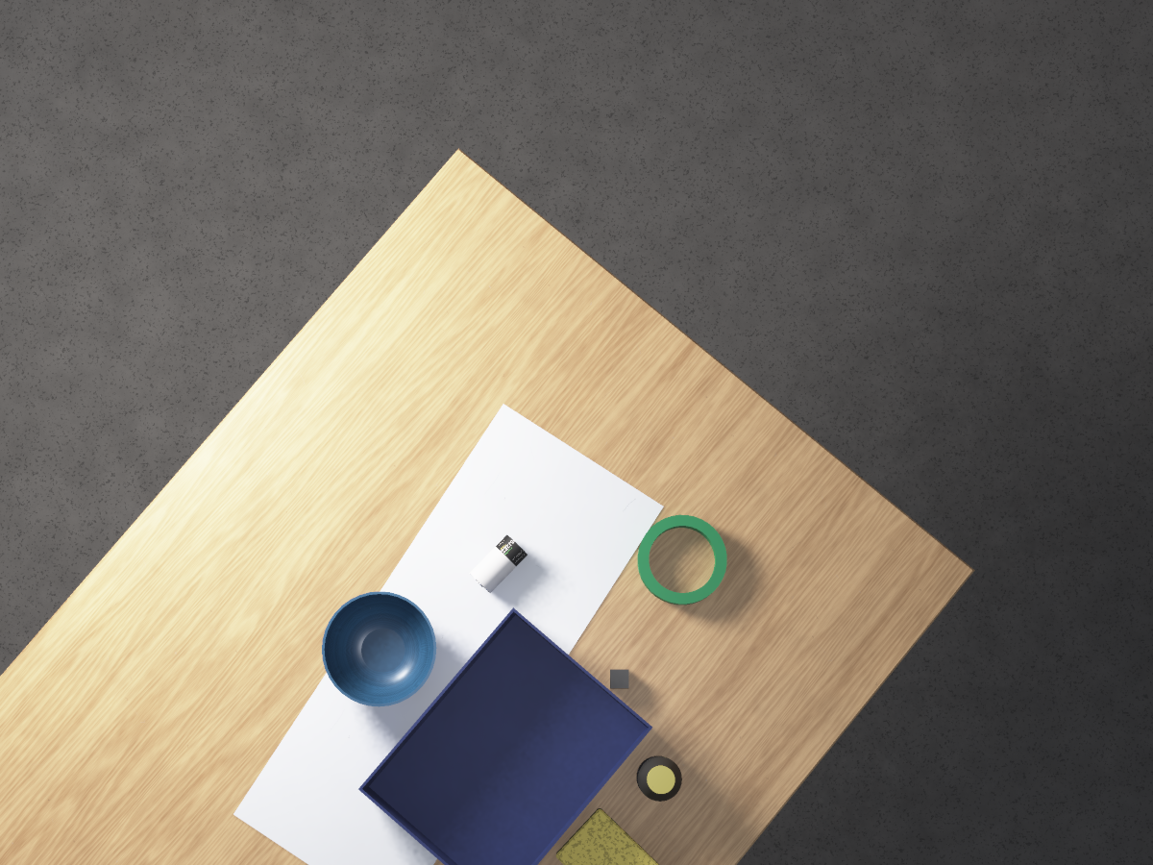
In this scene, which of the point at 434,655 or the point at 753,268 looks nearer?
the point at 434,655

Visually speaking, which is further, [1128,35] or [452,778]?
[1128,35]

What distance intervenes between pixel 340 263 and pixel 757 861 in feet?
3.838

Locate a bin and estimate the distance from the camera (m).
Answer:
(505, 753), 2.307 m

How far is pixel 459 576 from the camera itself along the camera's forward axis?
2.338m

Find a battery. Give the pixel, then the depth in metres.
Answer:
(498, 563), 2.307 metres

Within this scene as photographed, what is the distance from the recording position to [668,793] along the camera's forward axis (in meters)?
2.227

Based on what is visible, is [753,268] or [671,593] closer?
[671,593]

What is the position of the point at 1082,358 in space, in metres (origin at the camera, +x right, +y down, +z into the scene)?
(0.822, -0.121, 3.334)

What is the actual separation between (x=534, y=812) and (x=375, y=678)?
234mm

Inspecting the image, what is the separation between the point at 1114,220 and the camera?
3.365 metres

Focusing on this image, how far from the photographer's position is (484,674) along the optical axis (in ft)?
7.610

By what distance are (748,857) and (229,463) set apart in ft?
4.148

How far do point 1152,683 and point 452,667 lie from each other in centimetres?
141.9

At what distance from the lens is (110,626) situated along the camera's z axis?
2.332 meters

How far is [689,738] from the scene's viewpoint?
2314mm

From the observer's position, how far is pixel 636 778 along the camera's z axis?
2.302 m

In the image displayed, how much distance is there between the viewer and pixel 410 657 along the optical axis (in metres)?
2.320

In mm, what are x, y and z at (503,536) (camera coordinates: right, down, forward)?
(-83, 119, 2344)
